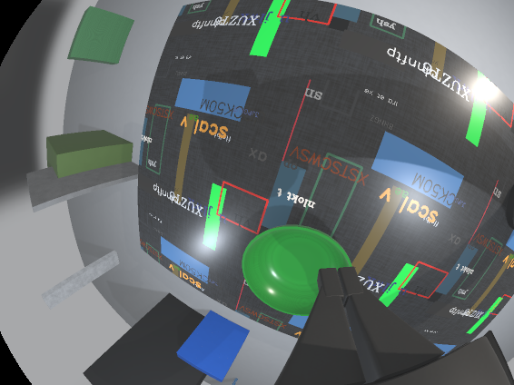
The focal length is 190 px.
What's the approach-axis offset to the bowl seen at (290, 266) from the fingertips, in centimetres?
13.2 centimetres

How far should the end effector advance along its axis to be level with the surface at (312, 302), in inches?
3.9 inches

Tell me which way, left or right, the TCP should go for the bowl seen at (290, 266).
Left

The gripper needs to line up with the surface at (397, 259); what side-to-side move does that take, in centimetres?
Right 12.6 centimetres

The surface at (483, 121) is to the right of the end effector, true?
Yes

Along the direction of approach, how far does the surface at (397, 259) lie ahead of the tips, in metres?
0.102 metres

